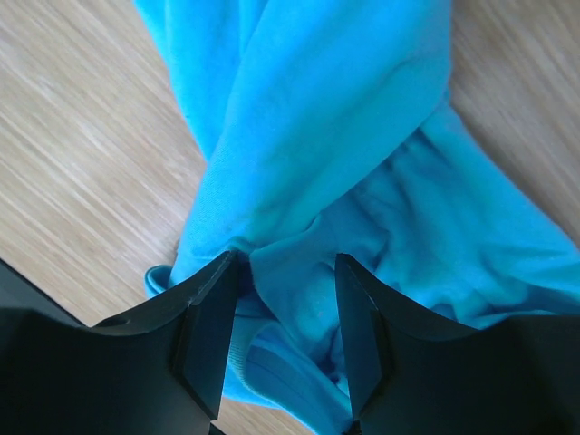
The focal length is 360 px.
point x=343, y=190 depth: 13.2 cm.
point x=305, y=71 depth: 10.7 cm.
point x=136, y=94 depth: 16.5 cm.
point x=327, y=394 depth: 17.3 cm.
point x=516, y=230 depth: 13.2 cm.
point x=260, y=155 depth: 12.1 cm.
